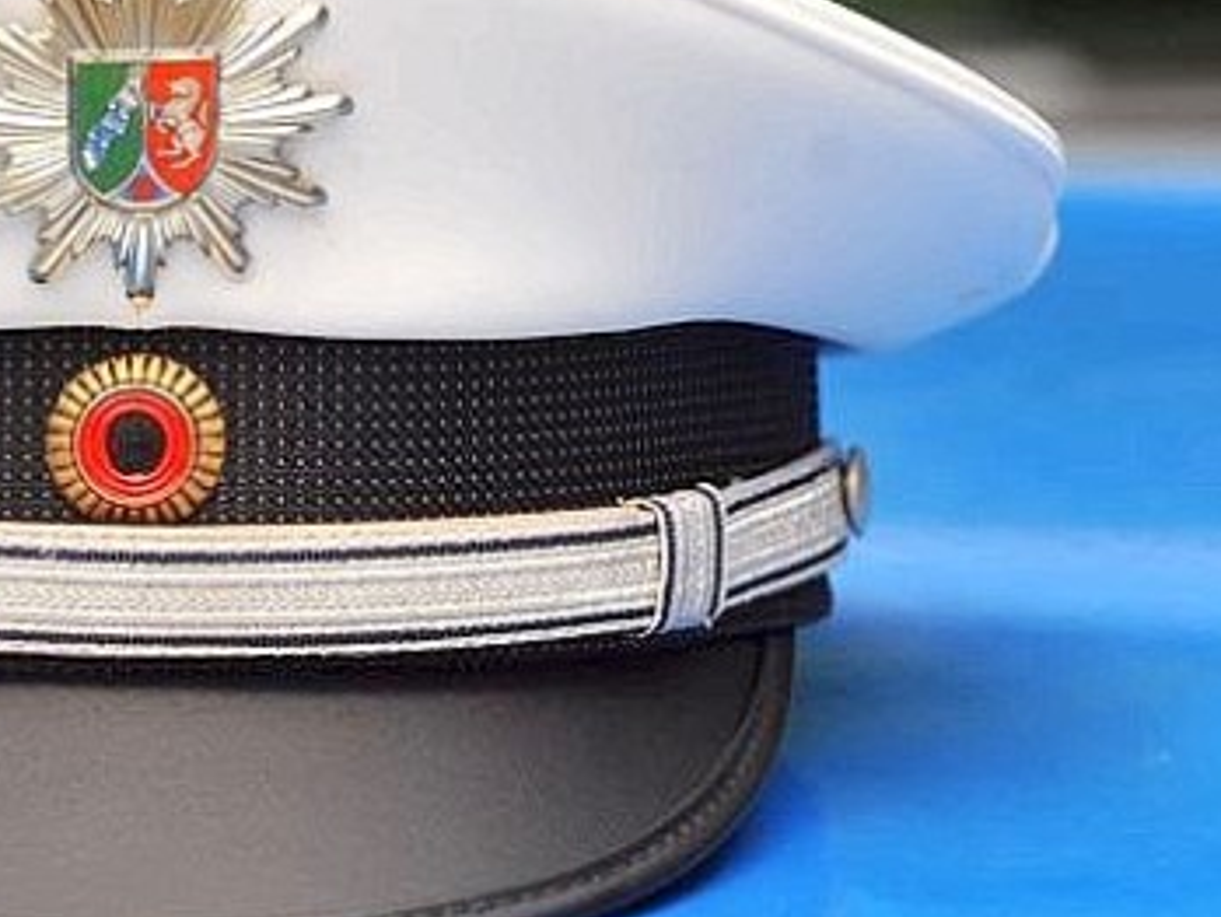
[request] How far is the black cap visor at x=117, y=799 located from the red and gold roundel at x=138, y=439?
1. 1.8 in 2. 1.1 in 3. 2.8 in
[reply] 1.
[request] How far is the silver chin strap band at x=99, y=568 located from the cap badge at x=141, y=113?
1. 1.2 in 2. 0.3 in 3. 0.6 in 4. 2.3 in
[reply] 4.
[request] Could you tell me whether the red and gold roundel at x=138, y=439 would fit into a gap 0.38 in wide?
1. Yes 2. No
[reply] 2.
